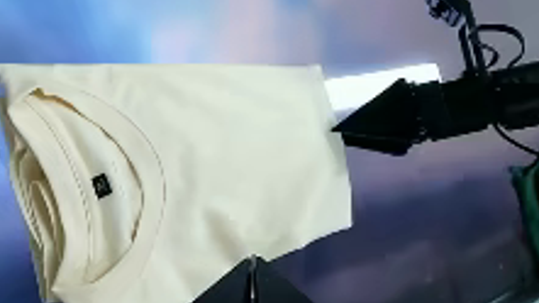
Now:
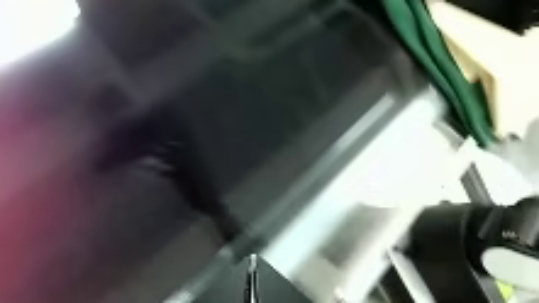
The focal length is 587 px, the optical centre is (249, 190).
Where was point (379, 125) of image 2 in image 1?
out of view
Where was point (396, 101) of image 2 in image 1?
[516, 301]
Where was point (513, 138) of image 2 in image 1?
out of view
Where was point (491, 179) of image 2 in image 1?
out of view
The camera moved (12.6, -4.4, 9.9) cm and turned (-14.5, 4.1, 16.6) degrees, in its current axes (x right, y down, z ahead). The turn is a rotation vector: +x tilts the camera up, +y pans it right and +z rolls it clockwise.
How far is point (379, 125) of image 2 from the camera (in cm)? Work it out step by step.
In image 1: out of view, so can't triangulate
Depth ~ 72.1 cm
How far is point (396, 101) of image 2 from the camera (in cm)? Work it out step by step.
In image 1: (516, 301)
Lens distortion: small
With the camera's turn undone = (516, 301) rotated by (14.5, -4.1, -16.6) degrees = (466, 80)
Parallax in x = 466 - 396 = 70 px
Pixels from centre = 466 - 249 = 217 px
Depth = (focal length * move right - pixels from centre * move ahead) / parallax = (587 * 12.6 - 217 * 9.9) / 70 = (7396.2 - 2148.3) / 70 = 5247.9 / 70 = 75.0 cm
